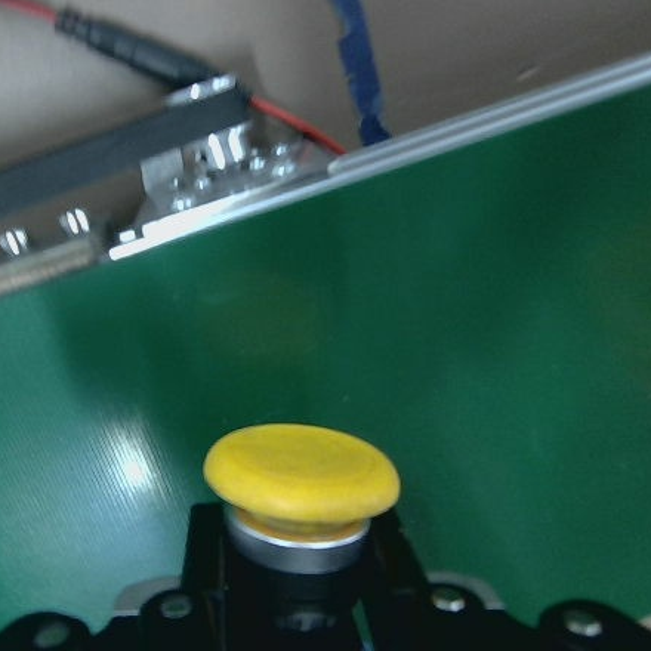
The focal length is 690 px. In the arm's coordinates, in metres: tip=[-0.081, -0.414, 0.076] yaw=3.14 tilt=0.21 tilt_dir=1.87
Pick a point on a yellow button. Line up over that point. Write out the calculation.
Yellow button: pixel (299, 477)
Going straight down, the gripper lands at: (279, 496)
Gap right in the picture ~ 0.000 m
Gap up in the picture ~ 0.028 m
Picture right, in the arm's axes = (cos(yaw), sin(yaw)) = (cos(3.14), sin(3.14)) = (-1.000, 0.002)
Picture up, in the arm's axes = (-sin(yaw), cos(yaw)) = (-0.002, -1.000)
Move = gap right * picture right + gap up * picture up = 0.000 * (-1.000, 0.002) + 0.028 * (-0.002, -1.000) = (0.000, -0.028) m
Goal = tip + move = (-0.081, -0.414) + (0.000, -0.028) = (-0.081, -0.442) m
Distance to move = sqrt(0.000**2 + (-0.028)**2) = 0.028 m
Lined up already (within 0.02 m)? 0.028 >= 0.02, so no
